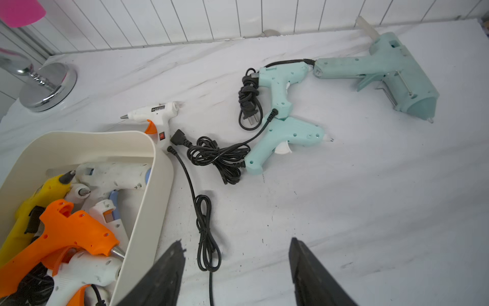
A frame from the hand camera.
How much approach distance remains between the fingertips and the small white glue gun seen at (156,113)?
Around 27.9 cm
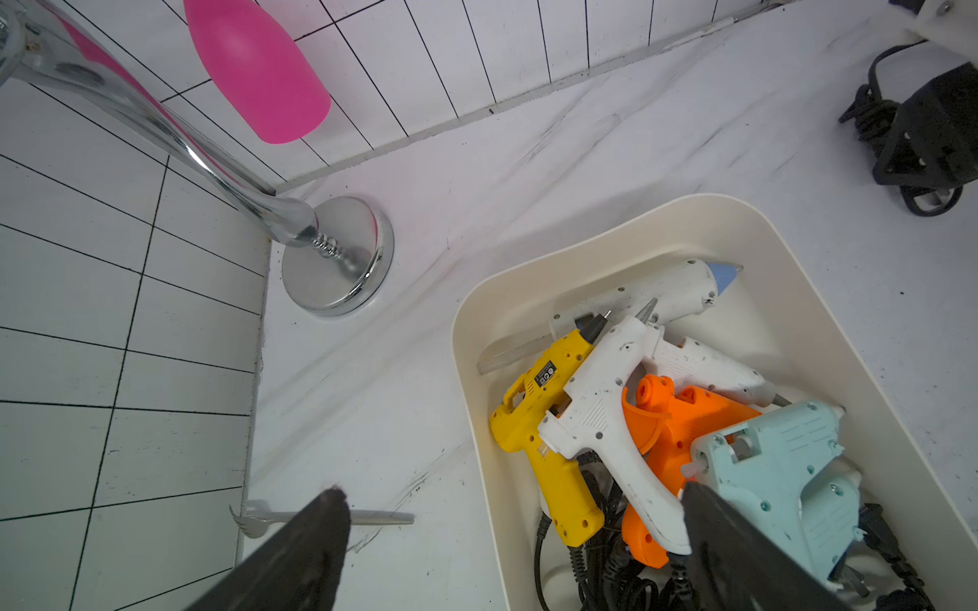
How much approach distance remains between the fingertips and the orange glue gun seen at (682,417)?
Around 10.9 cm
